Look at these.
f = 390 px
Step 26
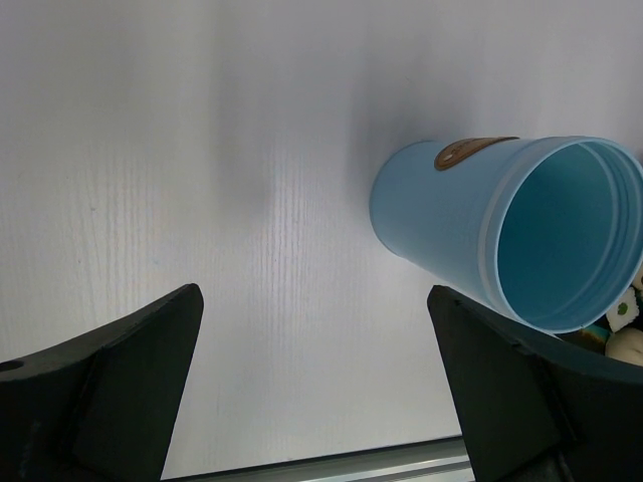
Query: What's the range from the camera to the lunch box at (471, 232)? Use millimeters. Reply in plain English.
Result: The lunch box at (471, 232) has a depth from the camera of 210 millimetres.
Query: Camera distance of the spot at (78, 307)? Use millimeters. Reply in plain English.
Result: The spot at (78, 307) is at a depth of 288 millimetres.
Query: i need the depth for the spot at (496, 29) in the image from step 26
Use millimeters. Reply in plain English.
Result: The camera is separated from the spot at (496, 29) in the image from step 26 by 328 millimetres.
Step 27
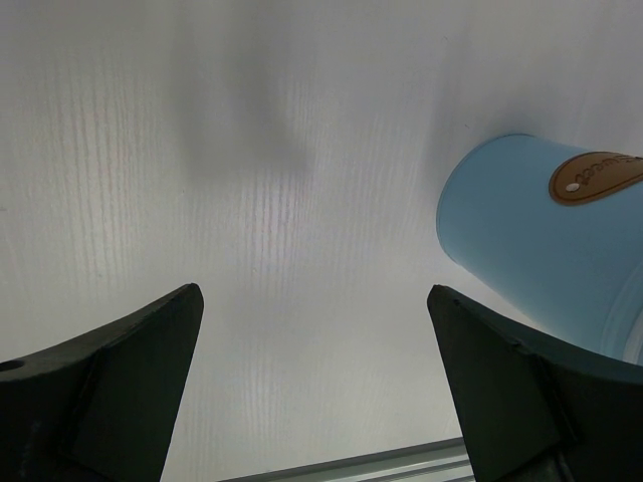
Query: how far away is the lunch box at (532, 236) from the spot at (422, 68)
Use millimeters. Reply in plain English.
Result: The lunch box at (532, 236) lies at a distance from the spot at (422, 68) of about 115 millimetres.
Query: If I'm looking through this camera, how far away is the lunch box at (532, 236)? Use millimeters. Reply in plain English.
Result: The range from the camera to the lunch box at (532, 236) is 199 millimetres.
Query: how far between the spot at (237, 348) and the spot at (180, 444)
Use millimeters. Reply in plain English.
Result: From the spot at (237, 348) to the spot at (180, 444) it is 95 millimetres.
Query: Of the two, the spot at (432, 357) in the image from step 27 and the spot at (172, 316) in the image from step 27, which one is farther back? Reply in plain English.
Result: Checking the spot at (432, 357) in the image from step 27 against the spot at (172, 316) in the image from step 27, the farther from the camera turns out to be the spot at (432, 357) in the image from step 27.
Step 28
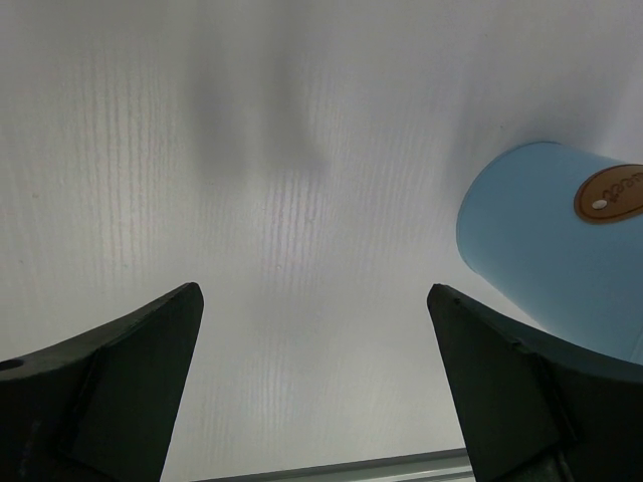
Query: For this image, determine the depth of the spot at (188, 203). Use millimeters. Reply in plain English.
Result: From the viewpoint of this photo, the spot at (188, 203) is 222 millimetres away.
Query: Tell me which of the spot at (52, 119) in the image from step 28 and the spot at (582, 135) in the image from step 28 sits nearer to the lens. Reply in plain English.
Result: From the camera's viewpoint, the closer of the spot at (52, 119) in the image from step 28 and the spot at (582, 135) in the image from step 28 is the spot at (52, 119) in the image from step 28.
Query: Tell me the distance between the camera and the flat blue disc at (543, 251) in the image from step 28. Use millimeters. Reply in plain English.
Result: Along the camera's viewing axis, the flat blue disc at (543, 251) in the image from step 28 is 205 millimetres out.
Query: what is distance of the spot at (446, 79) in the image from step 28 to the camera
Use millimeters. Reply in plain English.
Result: The z-distance from the camera to the spot at (446, 79) in the image from step 28 is 228 millimetres.
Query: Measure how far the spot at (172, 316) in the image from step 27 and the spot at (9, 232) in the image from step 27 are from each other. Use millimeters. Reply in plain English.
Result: A straight line from the spot at (172, 316) in the image from step 27 to the spot at (9, 232) in the image from step 27 would be 147 millimetres long.
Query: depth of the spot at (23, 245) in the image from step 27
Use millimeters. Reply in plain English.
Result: From where the picture was taken, the spot at (23, 245) in the image from step 27 is about 207 millimetres away.
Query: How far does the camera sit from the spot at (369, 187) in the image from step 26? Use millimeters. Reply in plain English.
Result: The spot at (369, 187) in the image from step 26 has a depth from the camera of 329 millimetres.
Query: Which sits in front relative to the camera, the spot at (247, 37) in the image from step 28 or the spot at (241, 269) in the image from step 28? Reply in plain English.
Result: When the spot at (247, 37) in the image from step 28 and the spot at (241, 269) in the image from step 28 are compared by distance to the camera, the closer is the spot at (247, 37) in the image from step 28.
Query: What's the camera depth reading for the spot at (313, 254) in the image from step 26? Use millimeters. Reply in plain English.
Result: The estimated depth of the spot at (313, 254) in the image from step 26 from the camera is 329 millimetres.
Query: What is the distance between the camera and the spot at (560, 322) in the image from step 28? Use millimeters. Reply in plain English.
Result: The spot at (560, 322) in the image from step 28 is at a depth of 199 millimetres.
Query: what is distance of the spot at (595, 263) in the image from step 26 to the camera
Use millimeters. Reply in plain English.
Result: The spot at (595, 263) in the image from step 26 sits 241 millimetres from the camera.
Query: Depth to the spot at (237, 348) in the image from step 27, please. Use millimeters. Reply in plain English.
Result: From the lens, the spot at (237, 348) in the image from step 27 is about 273 millimetres away.
